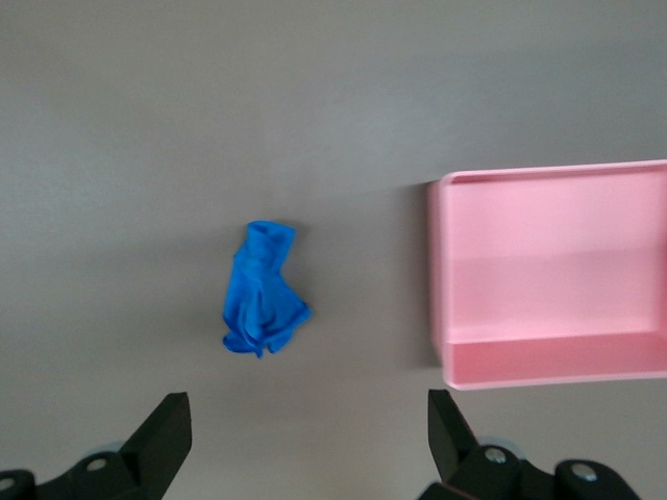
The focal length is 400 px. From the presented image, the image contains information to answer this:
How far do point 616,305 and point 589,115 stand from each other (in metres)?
0.25

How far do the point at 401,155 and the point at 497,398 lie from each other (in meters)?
0.35

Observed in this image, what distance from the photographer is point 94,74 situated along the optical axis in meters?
0.47

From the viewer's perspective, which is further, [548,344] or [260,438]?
[260,438]

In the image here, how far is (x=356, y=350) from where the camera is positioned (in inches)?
21.09

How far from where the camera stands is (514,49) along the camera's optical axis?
1.537ft

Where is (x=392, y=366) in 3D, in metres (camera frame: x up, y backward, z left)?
(-0.153, -0.539, -0.075)

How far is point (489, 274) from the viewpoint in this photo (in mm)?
515

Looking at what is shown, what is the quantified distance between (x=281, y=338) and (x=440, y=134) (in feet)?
1.06

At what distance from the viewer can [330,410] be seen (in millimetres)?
551

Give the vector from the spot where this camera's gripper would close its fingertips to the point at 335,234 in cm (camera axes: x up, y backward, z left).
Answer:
(8.1, -34.5, -1.0)

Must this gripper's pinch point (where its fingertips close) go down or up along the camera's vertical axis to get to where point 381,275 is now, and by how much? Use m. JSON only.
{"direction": "up", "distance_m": 0.029}

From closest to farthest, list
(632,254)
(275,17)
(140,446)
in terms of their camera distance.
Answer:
(140,446) < (275,17) < (632,254)

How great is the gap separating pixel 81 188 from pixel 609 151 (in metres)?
0.65

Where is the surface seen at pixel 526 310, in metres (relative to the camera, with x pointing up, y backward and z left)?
(-0.077, -0.524, -0.249)

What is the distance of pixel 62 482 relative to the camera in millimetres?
103

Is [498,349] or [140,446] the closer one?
[140,446]

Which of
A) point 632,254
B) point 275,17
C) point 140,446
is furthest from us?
point 632,254

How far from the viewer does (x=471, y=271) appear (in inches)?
20.27

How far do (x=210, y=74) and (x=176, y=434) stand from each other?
1.454 ft

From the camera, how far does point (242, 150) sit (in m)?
0.49

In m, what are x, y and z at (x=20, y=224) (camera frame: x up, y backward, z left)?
(0.034, -0.505, 0.399)

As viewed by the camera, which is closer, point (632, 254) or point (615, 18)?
point (615, 18)

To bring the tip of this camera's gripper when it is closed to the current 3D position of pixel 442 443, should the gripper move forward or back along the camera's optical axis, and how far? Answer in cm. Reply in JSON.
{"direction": "back", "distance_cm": 3.5}

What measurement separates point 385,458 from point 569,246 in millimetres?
379

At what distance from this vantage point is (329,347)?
0.54 meters

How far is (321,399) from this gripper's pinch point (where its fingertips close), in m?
0.41
